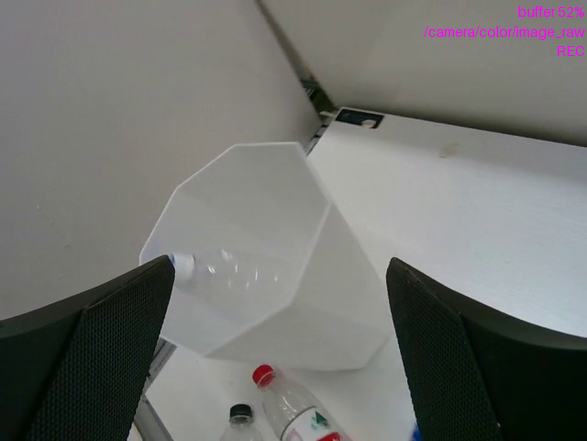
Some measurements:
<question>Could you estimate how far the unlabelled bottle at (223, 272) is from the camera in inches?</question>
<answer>About 17.9 inches.</answer>
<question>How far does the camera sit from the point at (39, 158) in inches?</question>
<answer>It's about 19.6 inches away.</answer>
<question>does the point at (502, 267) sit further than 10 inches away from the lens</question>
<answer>yes</answer>
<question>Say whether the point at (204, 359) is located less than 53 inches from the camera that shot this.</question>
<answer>yes</answer>
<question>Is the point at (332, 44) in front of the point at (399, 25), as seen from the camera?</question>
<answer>no</answer>
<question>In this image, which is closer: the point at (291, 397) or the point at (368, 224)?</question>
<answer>Should be the point at (291, 397).</answer>
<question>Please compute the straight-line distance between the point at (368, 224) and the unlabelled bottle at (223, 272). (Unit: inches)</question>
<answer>Straight line: 10.5 inches.</answer>
